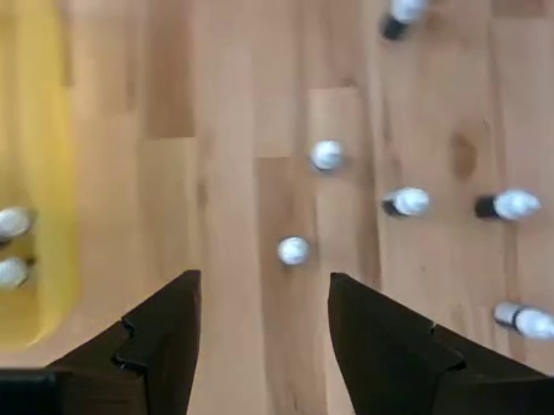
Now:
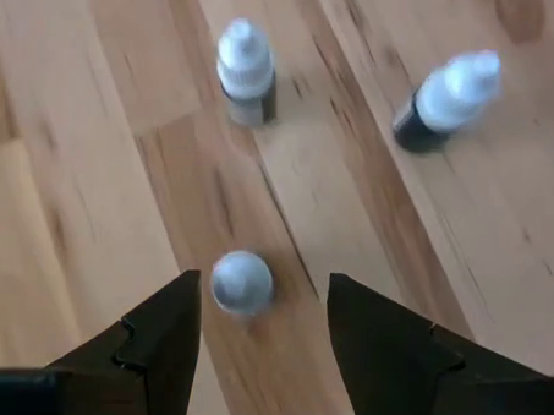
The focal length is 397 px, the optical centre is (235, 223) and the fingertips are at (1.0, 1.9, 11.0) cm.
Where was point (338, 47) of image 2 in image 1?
[372, 150]
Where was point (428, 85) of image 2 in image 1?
[402, 193]
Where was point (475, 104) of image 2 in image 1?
[417, 210]
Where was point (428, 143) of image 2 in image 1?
[395, 214]
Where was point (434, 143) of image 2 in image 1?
[397, 215]
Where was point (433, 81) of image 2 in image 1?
[404, 192]
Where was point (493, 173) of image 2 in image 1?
[419, 237]
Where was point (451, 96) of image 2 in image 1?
[408, 204]
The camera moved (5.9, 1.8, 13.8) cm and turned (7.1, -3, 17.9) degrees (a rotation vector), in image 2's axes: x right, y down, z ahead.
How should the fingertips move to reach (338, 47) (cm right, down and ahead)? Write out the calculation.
Match in image 1: (372, 150)
Lens distortion: small
With the camera's turn undone = (372, 150) rotated by (-7.1, 3, -17.9) degrees = (371, 157)
Disparity in y = 157 - 47 = 110 px
Pixels from centre = 157 - 223 = -66 px
Depth = (focal length * move down - pixels from centre * move ahead) / disparity = (397 * 1.8 - (-66) * 13.8) / 110 = (714.6 - (-910.8)) / 110 = 1625.4 / 110 = 14.8 cm
Right of the camera = (x - centre x) * depth / focal length = (338 - 235) * 14.8 / 397 = 3.8 cm
Down from the camera = (y - centre y) * depth / focal length = (47 - 223) * 14.8 / 397 = -6.6 cm
Offset = (right, down, depth) - fingertips = (3.8, -6.6, 14.8) - (1.0, 1.9, 11.0) = (2.8, -8.5, 3.8) cm
Would closing now pinch that exact spot? no
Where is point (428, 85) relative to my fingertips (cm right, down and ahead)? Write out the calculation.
Match in image 1: (402, 193)
Lens distortion: small
With the camera's turn undone = (402, 193) rotated by (-7.1, 3, -17.9) degrees = (415, 188)
Disparity in y = 188 - 85 = 103 px
Pixels from centre = 188 - 223 = -35 px
Depth = (focal length * move down - pixels from centre * move ahead) / disparity = (397 * 1.8 - (-35) * 13.8) / 103 = (714.6 - (-483)) / 103 = 1197.6 / 103 = 11.6 cm
Right of the camera = (x - centre x) * depth / focal length = (428 - 235) * 11.6 / 397 = 5.6 cm
Down from the camera = (y - centre y) * depth / focal length = (85 - 223) * 11.6 / 397 = -4.0 cm
Offset = (right, down, depth) - fingertips = (5.6, -4.0, 11.6) - (1.0, 1.9, 11.0) = (4.6, -5.9, 0.6) cm
Would closing now pinch that exact spot? no
